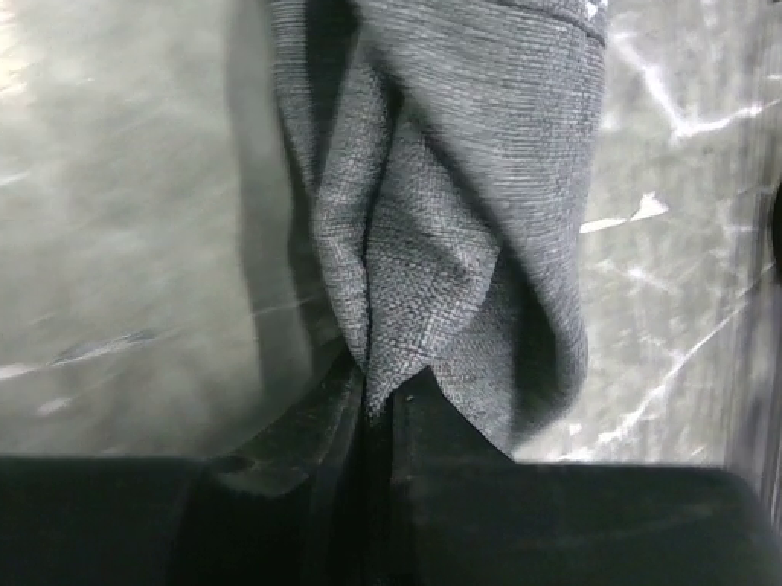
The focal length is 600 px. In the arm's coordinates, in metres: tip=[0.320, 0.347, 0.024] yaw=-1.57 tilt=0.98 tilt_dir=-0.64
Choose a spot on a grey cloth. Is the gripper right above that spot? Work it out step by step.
Grey cloth: at (439, 41)
Spot straight below the gripper: (360, 345)
Error right in the picture ≈ -0.009 m, after correcting for the viewing angle (in raw pixels, the point is right of the landing spot)
Error up in the picture ≈ 0.068 m
Picture right, in the arm's axes = (cos(yaw), sin(yaw)) = (cos(-1.57), sin(-1.57)) = (0.001, -1.000)
Picture up, in the arm's axes = (-sin(yaw), cos(yaw)) = (1.000, 0.001)
Move = error right × picture right + error up × picture up = -0.009 × (0.001, -1.000) + 0.068 × (1.000, 0.001) = (0.068, 0.009) m
New position = tip + move = (0.320, 0.347) + (0.068, 0.009) = (0.388, 0.356) m
Length of the move = √(0.068² + 0.009²) = 0.069 m
Lined up (within 0.02 m)? 0.069 ≥ 0.02, so no
